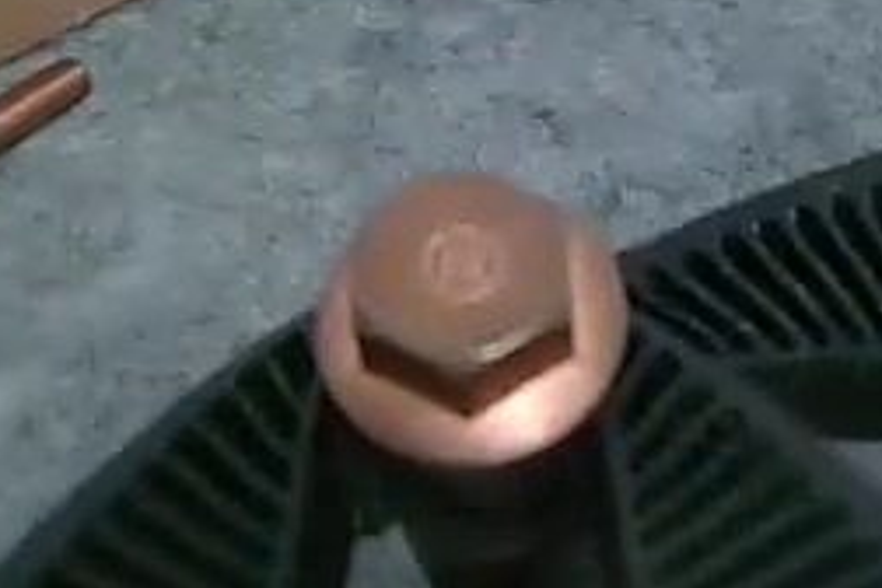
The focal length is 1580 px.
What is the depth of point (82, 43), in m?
0.36
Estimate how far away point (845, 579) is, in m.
0.09
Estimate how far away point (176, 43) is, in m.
0.37
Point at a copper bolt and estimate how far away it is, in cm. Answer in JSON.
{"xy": [474, 302], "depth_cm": 10.4}
